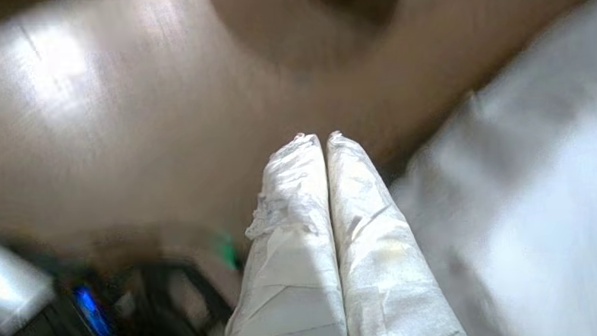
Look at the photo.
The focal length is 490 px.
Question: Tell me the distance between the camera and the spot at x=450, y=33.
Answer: ~130 centimetres

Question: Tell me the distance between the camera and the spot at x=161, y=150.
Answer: ~101 centimetres

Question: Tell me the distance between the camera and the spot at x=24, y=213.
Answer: ~91 centimetres

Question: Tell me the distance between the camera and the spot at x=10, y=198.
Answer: ~90 centimetres

